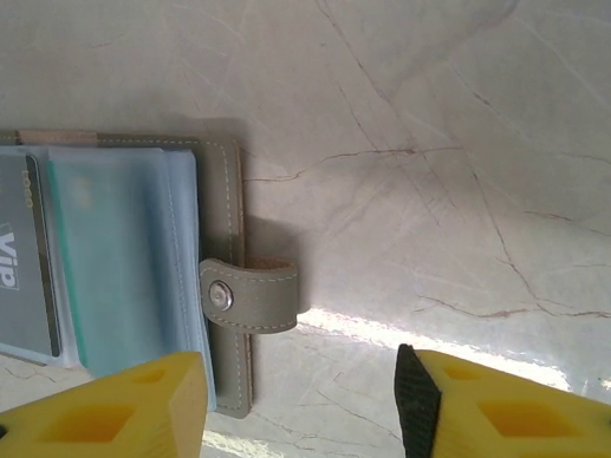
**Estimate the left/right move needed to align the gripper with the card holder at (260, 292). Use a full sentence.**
Compared with the fingertips, the card holder at (260, 292) sits off to the side by 1.3 centimetres left.

